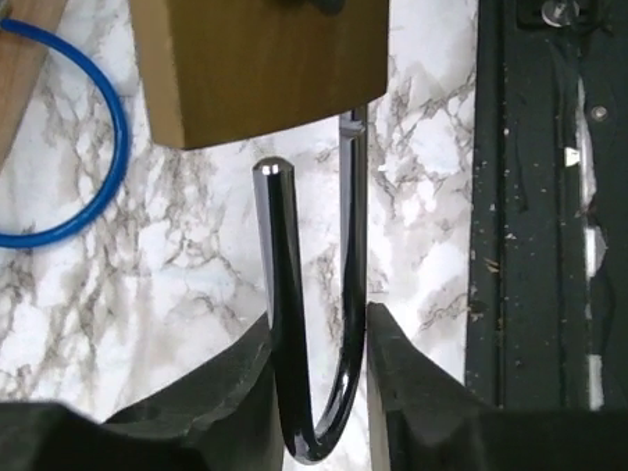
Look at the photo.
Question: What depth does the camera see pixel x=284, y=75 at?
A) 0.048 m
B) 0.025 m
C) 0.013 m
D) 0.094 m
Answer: D)

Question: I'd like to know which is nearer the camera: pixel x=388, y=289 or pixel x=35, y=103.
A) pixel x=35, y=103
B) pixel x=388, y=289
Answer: B)

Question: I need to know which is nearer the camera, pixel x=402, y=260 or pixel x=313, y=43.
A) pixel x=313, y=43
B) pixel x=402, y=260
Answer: A)

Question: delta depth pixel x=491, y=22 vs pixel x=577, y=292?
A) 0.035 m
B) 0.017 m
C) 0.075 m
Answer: C)

